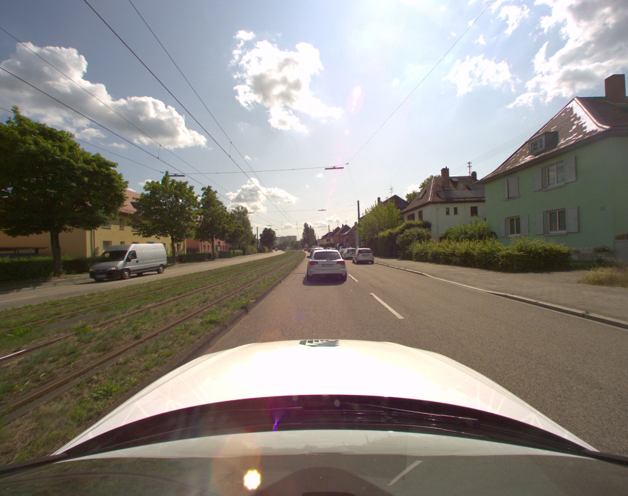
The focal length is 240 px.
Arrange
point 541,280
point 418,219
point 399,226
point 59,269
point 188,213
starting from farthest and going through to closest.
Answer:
point 418,219 > point 399,226 > point 188,213 > point 59,269 > point 541,280

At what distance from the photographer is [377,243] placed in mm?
35895

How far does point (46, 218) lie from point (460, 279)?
23.6 metres

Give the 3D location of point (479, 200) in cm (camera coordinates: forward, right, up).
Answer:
(3075, 2113, 597)

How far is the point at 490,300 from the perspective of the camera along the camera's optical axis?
6.71 meters

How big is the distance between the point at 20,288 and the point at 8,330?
551 inches

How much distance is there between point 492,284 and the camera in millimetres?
9273

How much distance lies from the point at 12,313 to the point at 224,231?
41228 mm

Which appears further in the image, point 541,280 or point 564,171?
point 564,171

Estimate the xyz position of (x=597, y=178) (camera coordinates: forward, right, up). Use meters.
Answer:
(13.06, 15.39, 3.74)

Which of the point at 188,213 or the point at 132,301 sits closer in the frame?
the point at 132,301

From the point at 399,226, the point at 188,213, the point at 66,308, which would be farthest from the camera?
the point at 399,226

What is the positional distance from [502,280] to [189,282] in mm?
13280

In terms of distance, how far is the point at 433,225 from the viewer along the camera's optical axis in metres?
31.3

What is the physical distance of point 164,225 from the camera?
101 feet

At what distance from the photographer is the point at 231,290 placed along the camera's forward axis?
8271 millimetres

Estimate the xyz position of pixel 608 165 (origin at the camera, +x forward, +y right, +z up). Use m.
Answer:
(12.53, 15.36, 4.25)

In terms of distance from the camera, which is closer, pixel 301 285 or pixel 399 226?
pixel 301 285

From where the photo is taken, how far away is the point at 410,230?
26.5m

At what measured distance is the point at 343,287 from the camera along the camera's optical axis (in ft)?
31.5

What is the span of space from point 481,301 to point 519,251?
8.52 metres

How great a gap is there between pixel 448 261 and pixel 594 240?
23.8 feet

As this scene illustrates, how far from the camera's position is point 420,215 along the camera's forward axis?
34765 mm
